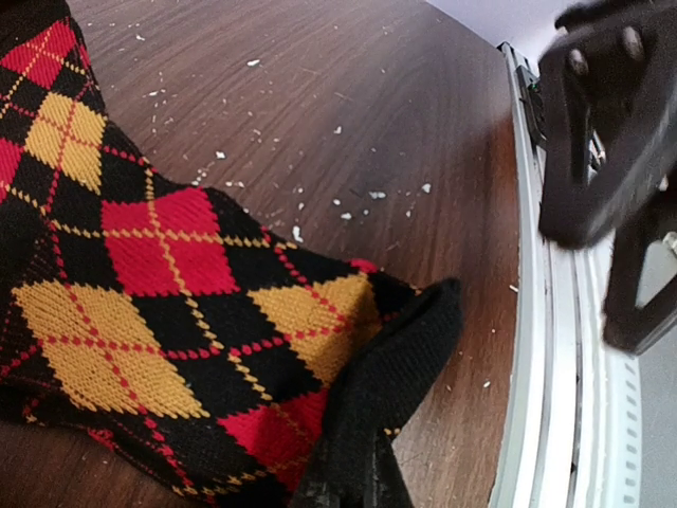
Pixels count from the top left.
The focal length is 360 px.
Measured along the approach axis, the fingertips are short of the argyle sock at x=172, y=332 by 0.7 centimeters.
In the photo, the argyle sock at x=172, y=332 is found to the left of the gripper.
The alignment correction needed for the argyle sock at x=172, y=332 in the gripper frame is 4.8 centimeters to the left and 3.3 centimeters up.
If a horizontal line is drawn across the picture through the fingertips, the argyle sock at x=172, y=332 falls above it.
